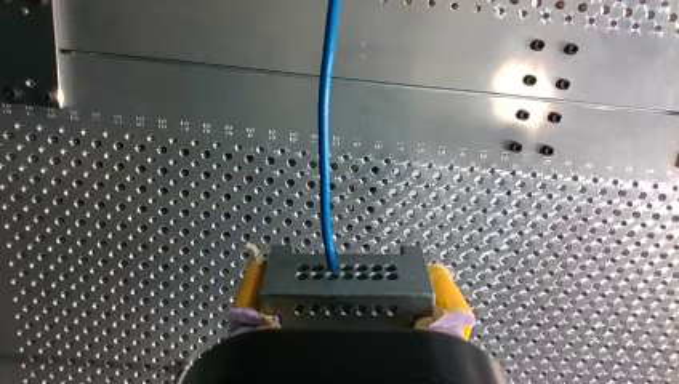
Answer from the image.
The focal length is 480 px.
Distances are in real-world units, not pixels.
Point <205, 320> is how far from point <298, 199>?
0.169 metres
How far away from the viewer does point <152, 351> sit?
0.516 metres
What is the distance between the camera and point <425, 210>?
0.470 metres
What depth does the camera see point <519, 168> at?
0.458 metres
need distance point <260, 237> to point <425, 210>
0.165 metres
